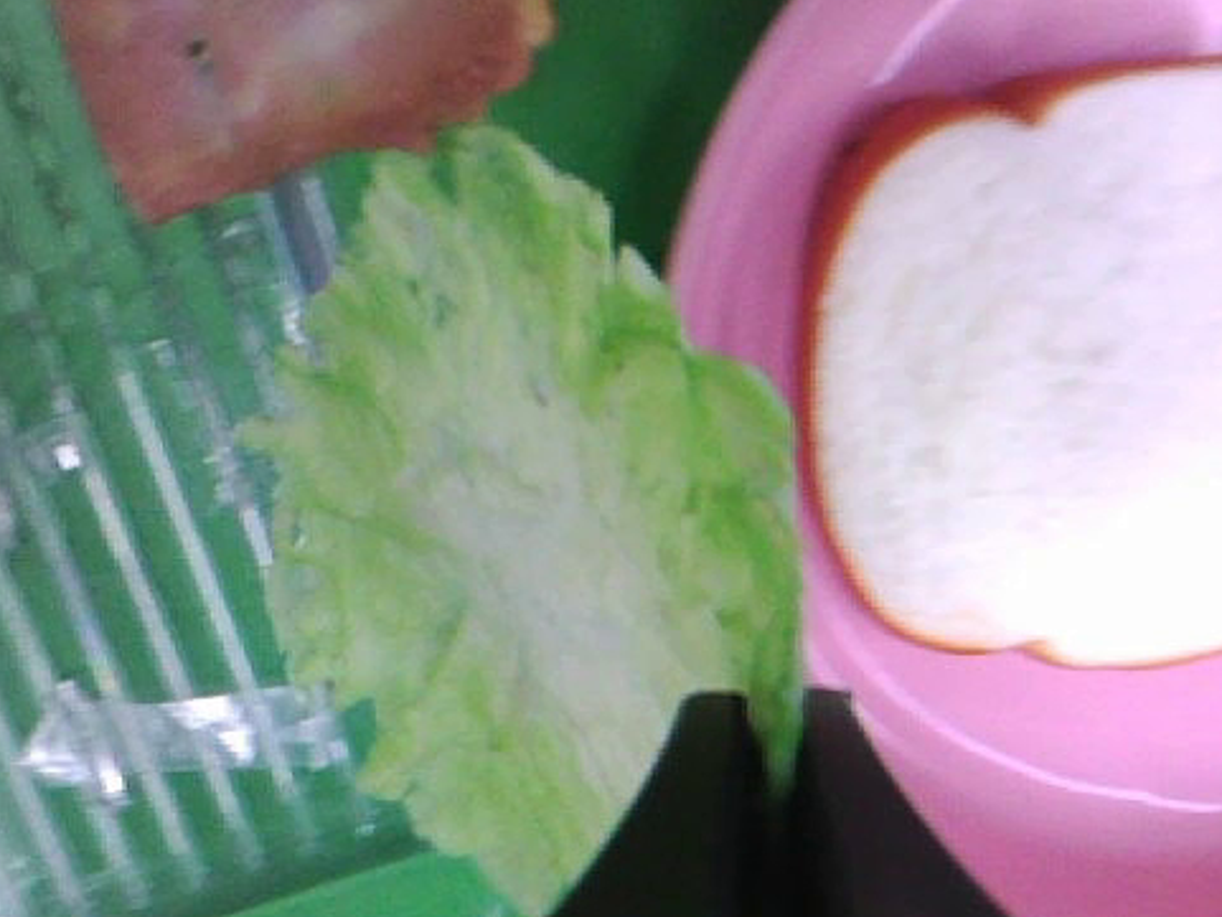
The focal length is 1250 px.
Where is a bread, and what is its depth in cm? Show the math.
Position in the image: (1187, 349)
Edges: (1184, 64), (1204, 650)
Apparent size = sqrt((1204 - 1184)^2 + (650 - 64)^2) = 586 px
Physical size: about 10.6 cm
Distance = focal length * physical size / apparent size = 1250 * 10.6 / 586 = 22.6 cm
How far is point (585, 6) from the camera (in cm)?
21.6
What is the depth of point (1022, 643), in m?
0.23
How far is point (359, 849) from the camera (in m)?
0.24
